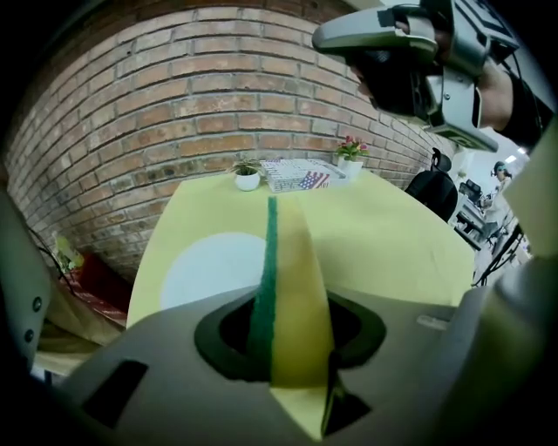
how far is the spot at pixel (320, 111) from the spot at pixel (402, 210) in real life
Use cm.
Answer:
about 42.3 cm
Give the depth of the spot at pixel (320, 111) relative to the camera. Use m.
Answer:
about 0.375 m
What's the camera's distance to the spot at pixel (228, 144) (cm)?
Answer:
about 35.6 cm
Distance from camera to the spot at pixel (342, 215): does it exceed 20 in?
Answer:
nope
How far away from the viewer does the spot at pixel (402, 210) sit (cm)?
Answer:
about 31.1 cm
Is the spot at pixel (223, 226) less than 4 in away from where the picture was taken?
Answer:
nope
